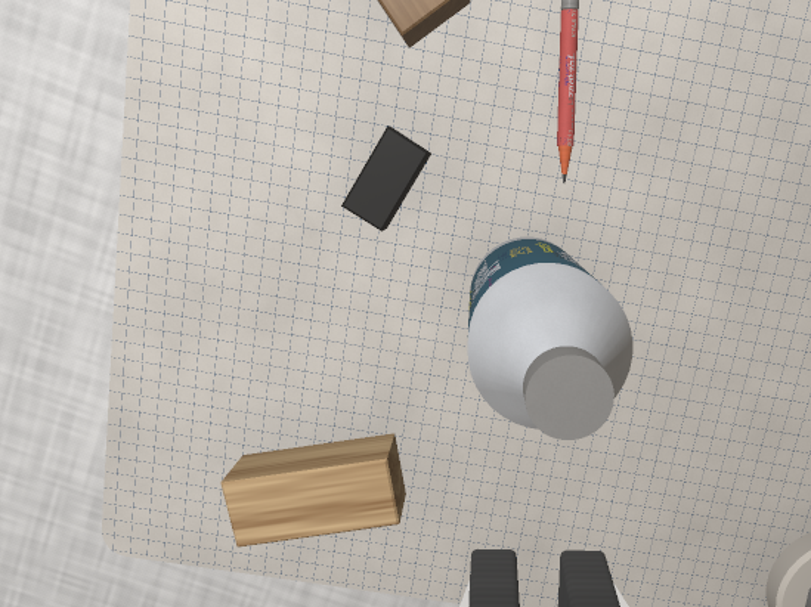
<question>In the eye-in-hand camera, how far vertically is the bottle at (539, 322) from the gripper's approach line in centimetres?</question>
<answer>up 2.6</answer>
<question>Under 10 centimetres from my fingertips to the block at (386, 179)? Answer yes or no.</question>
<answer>no</answer>
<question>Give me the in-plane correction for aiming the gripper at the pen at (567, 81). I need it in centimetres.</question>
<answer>right 3.5 / up 13.1</answer>
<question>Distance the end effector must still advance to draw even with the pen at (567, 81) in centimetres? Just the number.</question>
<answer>31.1</answer>
